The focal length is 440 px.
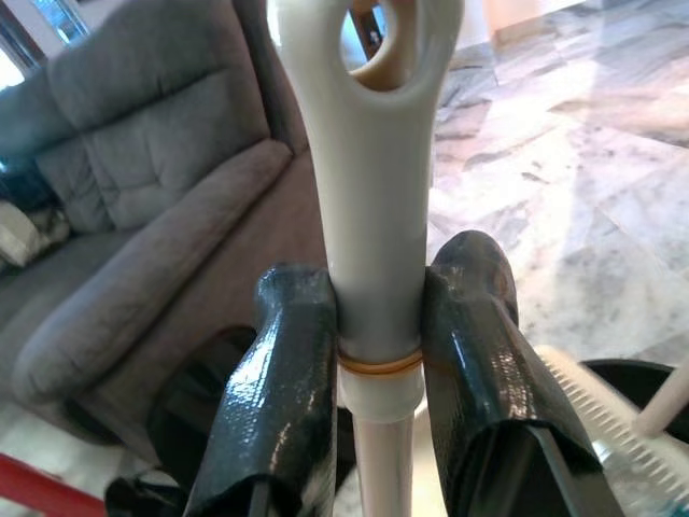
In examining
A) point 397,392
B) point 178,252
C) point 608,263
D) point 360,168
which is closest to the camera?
point 360,168

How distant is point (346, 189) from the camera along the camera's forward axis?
0.249 feet

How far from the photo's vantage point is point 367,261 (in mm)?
84

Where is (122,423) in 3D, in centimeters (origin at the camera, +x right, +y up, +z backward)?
(-41.1, -30.7, -79.9)

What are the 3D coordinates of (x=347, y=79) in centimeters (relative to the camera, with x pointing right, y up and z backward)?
(0.0, 2.5, -6.3)

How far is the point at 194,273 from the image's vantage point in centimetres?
83.5

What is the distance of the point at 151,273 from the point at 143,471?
0.434 meters

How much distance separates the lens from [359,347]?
9.5 centimetres

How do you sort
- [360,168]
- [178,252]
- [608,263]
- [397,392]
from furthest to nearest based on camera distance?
[608,263]
[178,252]
[397,392]
[360,168]

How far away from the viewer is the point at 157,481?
86.4 centimetres

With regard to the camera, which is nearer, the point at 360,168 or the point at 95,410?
the point at 360,168

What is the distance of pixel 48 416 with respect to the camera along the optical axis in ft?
2.967

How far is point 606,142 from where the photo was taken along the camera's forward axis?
137.4 centimetres

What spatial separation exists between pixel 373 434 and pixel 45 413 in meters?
1.032

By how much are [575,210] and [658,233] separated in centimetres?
21.6

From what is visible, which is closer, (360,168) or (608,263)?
(360,168)

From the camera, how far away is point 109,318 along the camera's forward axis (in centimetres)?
76.6

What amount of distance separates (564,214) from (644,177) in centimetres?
23.1

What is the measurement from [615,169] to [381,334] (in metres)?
1.415

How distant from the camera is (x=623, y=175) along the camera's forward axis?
48.18 inches

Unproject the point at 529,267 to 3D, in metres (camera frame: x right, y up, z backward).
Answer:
(0.460, -0.031, -1.108)

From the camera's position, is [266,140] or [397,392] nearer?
[397,392]

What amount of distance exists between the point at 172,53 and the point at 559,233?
1.019 meters
